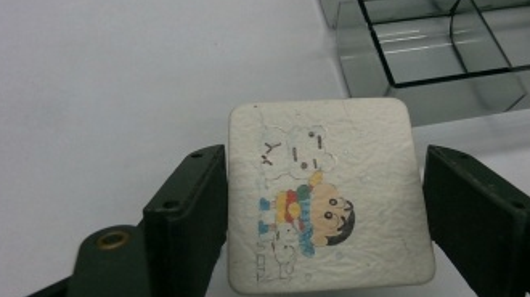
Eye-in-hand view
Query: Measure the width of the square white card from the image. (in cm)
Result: 4.9 cm
